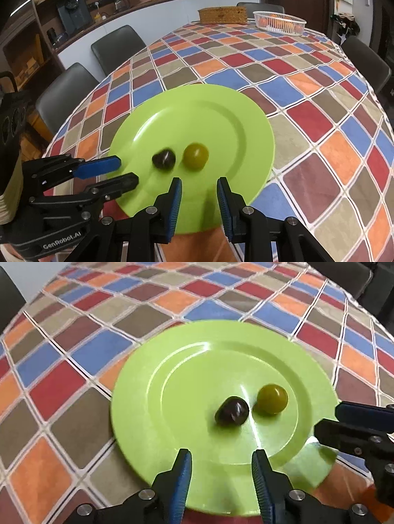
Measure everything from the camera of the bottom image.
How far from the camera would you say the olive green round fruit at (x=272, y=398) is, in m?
Estimated at 0.184 metres.
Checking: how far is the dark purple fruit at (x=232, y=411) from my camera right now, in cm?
Estimated at 17.5 centimetres.
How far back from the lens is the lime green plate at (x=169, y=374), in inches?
About 8.3 inches from the camera.
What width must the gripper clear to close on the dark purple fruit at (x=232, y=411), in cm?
2.5 centimetres or so.
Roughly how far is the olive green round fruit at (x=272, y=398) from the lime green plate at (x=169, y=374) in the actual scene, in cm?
Looks like 10.4 centimetres.
